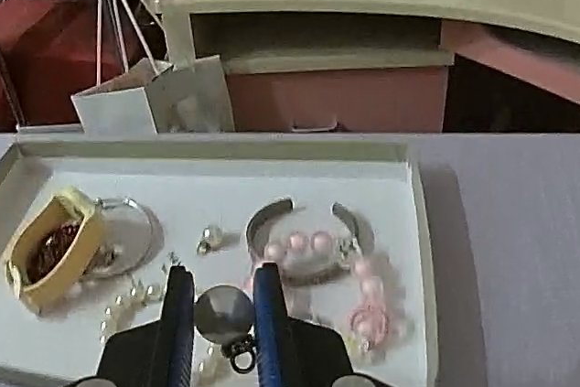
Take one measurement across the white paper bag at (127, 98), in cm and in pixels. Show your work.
True size: about 20.4 cm
Opposite edges: (72, 102), (228, 93)
Apparent size = sqrt((228 - 72)^2 + (102 - 93)^2) = 156 px
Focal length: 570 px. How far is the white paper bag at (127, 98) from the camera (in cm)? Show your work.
Distance = focal length * true size / apparent size = 570 * 20.4 / 156 = 74.5 cm
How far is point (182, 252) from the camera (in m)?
0.344
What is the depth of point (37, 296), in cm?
30.6
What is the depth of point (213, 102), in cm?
74.6
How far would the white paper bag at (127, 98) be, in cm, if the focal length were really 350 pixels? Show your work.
Distance = focal length * true size / apparent size = 350 * 20.4 / 156 = 45.8 cm
